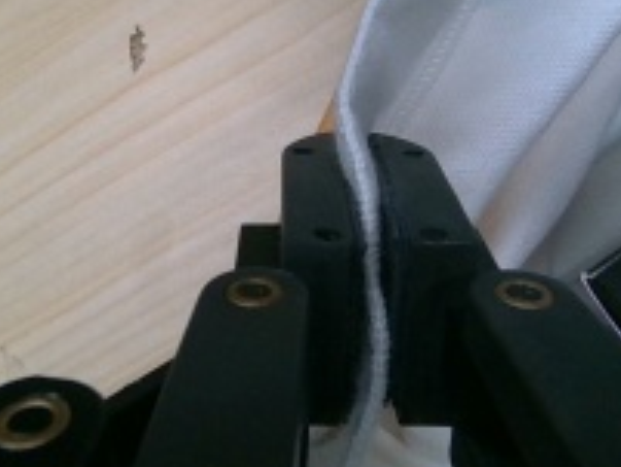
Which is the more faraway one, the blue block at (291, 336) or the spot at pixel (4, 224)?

not in the image

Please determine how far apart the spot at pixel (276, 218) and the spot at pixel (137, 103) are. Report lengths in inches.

2.4 inches

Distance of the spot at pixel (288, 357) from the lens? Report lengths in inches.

2.6 inches

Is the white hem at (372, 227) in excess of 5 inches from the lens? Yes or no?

no

